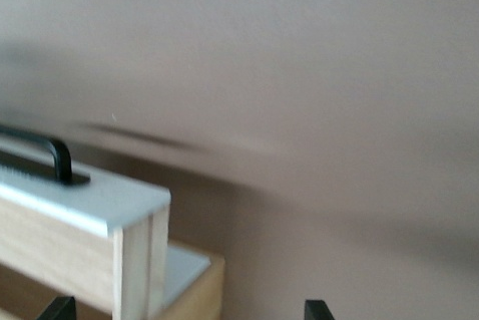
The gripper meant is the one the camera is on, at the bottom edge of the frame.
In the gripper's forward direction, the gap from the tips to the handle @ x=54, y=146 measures 16 cm.
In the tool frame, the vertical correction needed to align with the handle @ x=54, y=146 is 6 cm up.
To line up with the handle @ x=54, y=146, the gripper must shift left.
